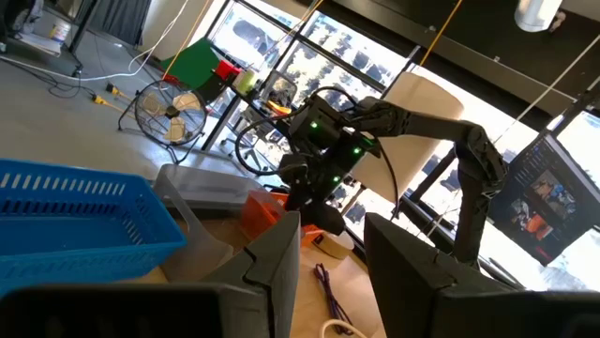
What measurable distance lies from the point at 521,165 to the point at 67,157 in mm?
2272

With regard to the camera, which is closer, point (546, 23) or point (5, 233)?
point (5, 233)

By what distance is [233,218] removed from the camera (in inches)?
20.47

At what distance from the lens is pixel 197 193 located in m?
0.433

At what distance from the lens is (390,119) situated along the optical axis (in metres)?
0.482

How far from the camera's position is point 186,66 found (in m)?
3.665

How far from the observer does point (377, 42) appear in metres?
3.720

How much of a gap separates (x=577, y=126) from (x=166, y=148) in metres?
3.791

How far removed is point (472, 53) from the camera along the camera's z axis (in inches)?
127.34

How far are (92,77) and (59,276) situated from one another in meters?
3.469

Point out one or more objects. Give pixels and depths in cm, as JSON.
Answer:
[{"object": "blue basket", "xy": [84, 216], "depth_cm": 32.2}]

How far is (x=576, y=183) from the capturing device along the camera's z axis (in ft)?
3.811

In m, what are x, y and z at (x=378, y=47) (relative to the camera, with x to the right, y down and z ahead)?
(0.927, -1.532, 3.717)

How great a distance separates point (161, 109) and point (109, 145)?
52.4 cm

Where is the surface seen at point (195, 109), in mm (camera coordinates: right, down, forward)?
(-943, -551, 2659)

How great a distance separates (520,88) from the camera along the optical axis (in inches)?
118.49

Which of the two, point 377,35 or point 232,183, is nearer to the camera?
point 232,183

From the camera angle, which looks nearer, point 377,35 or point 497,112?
point 497,112
